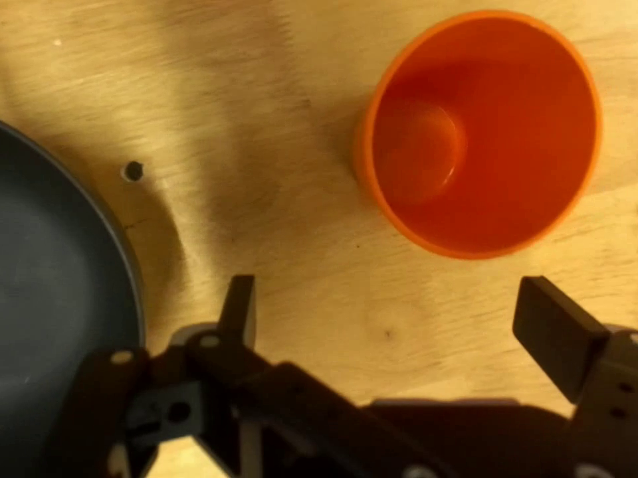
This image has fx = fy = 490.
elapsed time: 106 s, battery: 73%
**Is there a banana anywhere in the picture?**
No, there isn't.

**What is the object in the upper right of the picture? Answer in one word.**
Cup

**i need the depth for the cup at x=485, y=140**
around 8.7 inches

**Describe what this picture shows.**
An orange cup and a dark round dish sit on a wooden surface, with the black jaws of a gripper along the bottom edge.

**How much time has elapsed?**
106 s

